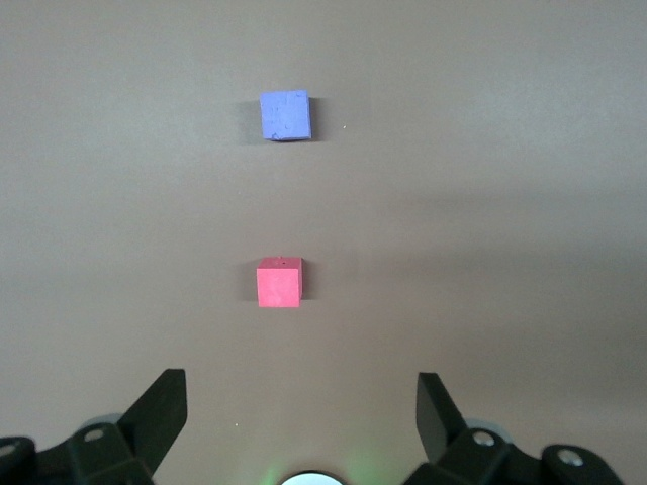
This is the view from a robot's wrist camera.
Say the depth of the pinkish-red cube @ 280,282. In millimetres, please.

562 mm

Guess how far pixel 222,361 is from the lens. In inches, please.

25.7 in

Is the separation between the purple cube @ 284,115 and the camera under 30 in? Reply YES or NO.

YES

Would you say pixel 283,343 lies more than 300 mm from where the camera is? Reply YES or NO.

YES

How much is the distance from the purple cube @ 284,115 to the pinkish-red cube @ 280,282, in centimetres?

22.8 cm

